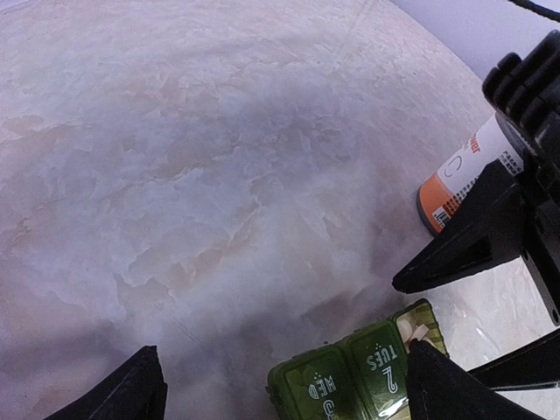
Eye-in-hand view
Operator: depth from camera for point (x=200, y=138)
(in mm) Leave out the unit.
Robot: 169
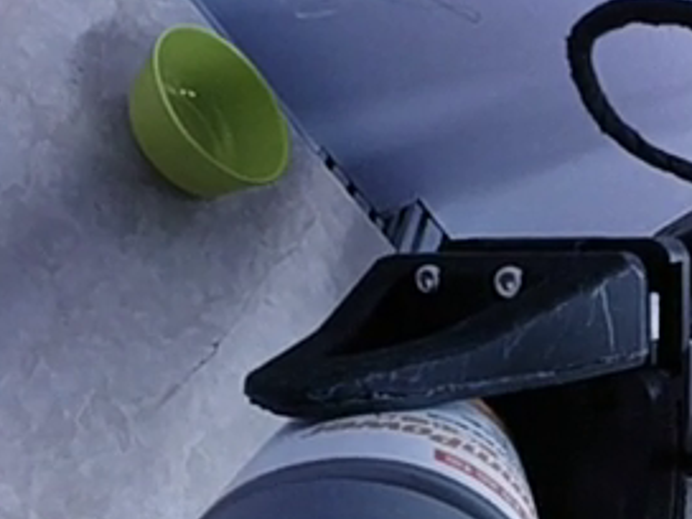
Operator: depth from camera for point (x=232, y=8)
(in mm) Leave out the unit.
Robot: 751
